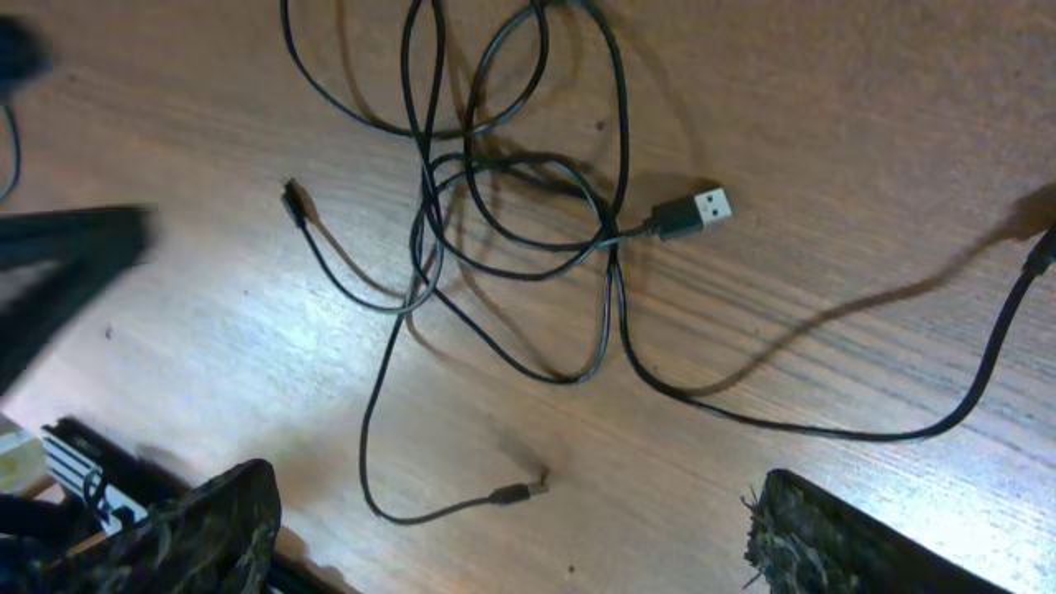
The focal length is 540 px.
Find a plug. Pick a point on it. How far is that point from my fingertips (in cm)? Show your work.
Where the fingertips would meet: at (522, 492), depth ≈ 9.5 cm
Plug: at (683, 215), depth ≈ 22.1 cm
Forward = object depth − fingertip depth = 22.1 − 9.5 = 12.6 cm
Right of the fingertips ≈ 6.6 cm
Down from the fingertips ≈ -6.8 cm
Distance = √(forward² + right² + down²) = √(12.6² + 6.6² + (-6.8)²) = 15.8 cm
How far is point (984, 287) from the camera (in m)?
0.192
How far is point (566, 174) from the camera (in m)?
0.245
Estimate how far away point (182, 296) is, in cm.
39.4
